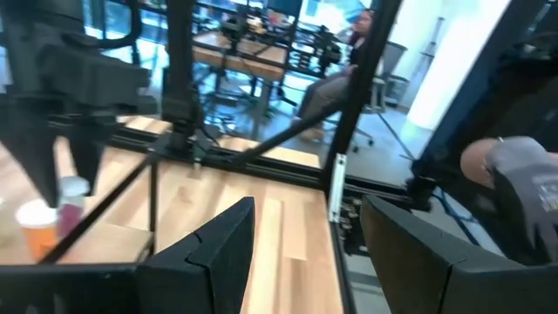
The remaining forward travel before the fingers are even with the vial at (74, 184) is 14 centimetres.
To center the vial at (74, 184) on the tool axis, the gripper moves 20 centimetres left and 5 centimetres down.
